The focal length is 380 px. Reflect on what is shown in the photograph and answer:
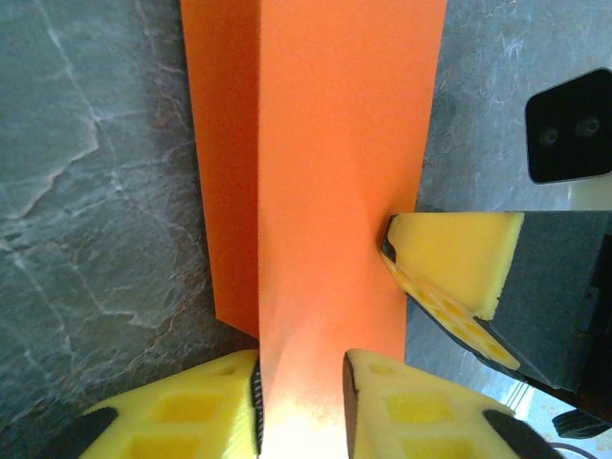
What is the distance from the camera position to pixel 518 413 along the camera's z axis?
55.7 cm

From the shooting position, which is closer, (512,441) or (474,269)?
(512,441)

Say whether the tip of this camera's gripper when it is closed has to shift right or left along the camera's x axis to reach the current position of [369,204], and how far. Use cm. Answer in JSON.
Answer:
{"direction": "right", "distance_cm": 2.1}

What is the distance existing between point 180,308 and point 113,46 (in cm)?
5.1

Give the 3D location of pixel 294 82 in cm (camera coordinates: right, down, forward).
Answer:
(-0.2, -3.3, 8.3)

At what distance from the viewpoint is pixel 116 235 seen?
0.222 feet

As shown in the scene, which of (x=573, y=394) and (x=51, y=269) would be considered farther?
(x=573, y=394)

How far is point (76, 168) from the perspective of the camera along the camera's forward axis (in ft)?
0.199

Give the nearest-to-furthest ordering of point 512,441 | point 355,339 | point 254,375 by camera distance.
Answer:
point 512,441, point 254,375, point 355,339

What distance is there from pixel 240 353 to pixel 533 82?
9.74 inches

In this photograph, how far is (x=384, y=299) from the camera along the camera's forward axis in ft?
0.466

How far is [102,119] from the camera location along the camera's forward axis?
0.202ft

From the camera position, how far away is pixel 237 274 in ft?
0.282

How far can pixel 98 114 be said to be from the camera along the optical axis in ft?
0.200

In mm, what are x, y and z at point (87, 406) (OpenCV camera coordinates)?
(-41, 34, 71)

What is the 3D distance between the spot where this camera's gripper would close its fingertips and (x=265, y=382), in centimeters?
1.3

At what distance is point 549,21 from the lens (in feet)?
0.750

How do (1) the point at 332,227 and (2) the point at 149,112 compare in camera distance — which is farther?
(1) the point at 332,227

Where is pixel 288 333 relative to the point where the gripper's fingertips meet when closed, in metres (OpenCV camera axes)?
(-0.005, -0.006, 0.010)

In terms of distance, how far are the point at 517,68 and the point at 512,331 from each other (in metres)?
0.164

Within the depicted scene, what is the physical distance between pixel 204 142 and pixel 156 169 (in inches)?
0.42

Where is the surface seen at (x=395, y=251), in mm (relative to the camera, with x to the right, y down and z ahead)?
(31, 7, 126)

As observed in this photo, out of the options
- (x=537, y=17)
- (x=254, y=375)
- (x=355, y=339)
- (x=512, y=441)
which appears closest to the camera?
(x=512, y=441)

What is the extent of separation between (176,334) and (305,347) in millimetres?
42

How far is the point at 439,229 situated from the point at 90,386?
0.101 m

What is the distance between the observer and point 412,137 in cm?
13.1

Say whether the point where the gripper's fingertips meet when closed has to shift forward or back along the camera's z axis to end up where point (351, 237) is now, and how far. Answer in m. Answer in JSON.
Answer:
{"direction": "forward", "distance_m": 0.024}
